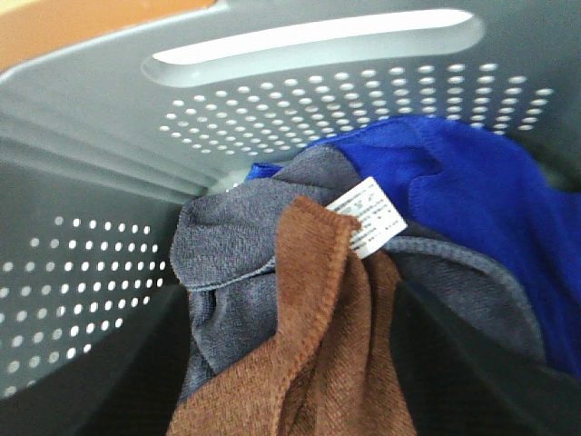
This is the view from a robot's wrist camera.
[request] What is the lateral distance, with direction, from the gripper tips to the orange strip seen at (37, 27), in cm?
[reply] 7.3 cm to the left
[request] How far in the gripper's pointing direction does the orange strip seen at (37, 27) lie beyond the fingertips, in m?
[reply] 0.041 m
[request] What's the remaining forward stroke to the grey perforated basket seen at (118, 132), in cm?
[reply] 10.3 cm
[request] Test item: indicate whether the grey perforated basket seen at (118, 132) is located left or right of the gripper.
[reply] Left
